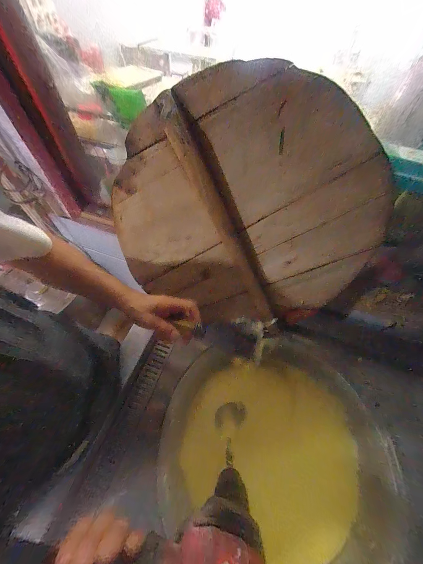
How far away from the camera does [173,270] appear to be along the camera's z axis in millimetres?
503

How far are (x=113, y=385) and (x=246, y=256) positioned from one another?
1.351 ft

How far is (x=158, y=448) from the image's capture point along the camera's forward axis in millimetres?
474

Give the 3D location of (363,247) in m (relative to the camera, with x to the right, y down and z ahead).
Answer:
(0.306, -0.069, 0.417)

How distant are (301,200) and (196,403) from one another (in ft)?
1.763

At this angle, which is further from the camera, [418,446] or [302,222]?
[418,446]

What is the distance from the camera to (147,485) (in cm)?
41.9

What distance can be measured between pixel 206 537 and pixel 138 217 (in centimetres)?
47.8

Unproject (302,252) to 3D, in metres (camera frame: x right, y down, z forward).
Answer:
(0.190, -0.061, 0.433)

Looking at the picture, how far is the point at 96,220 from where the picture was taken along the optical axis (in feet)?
2.148

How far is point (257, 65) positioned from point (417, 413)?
809mm

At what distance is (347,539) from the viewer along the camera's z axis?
0.433 m

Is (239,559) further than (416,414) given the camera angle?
No

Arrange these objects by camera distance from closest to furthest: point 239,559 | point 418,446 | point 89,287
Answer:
point 239,559
point 89,287
point 418,446

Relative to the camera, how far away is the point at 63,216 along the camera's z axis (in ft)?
2.248

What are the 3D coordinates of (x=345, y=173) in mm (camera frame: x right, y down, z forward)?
(223, -181, 346)

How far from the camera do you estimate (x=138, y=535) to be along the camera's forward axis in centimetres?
20.3

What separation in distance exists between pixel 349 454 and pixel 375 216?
1.904 feet

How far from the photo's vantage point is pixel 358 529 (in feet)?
1.438

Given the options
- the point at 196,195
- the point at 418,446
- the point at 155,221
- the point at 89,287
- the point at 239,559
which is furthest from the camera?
the point at 418,446

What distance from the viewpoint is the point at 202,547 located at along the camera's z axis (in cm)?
19.0

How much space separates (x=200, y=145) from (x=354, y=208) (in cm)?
30.0

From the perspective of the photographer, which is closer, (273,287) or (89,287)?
(89,287)
